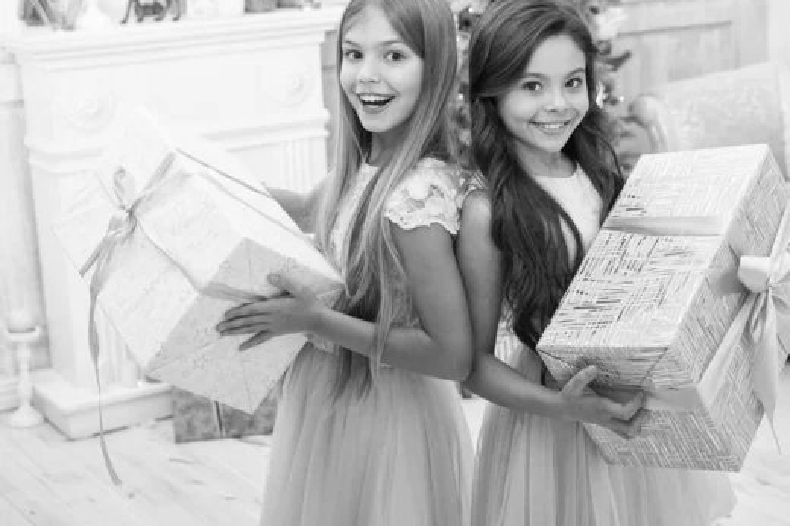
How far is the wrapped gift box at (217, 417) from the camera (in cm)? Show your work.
Edge pixels: (171, 414), (275, 414)
Actual size ≈ 29.5 cm
Apparent size = 275 - 171 = 104 px
Focal length ≈ 1270 px
Depth = focal length * actual size / apparent size = 1270 * 29.5 / 104 = 360.2 cm
